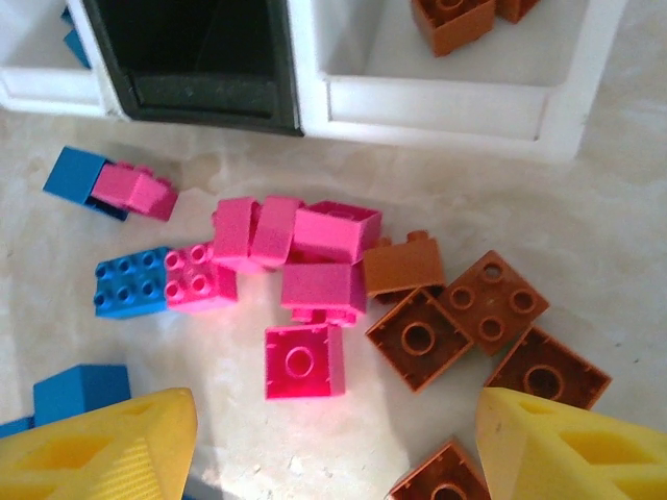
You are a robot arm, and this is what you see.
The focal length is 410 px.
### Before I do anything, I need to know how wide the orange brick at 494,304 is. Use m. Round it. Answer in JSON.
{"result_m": 0.03}

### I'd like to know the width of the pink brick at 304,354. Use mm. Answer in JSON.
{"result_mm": 35}

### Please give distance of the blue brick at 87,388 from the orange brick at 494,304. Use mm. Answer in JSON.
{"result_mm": 196}

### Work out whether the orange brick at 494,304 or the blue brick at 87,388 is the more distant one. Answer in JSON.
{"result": "blue brick"}

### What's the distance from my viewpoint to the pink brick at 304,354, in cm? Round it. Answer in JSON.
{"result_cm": 18}

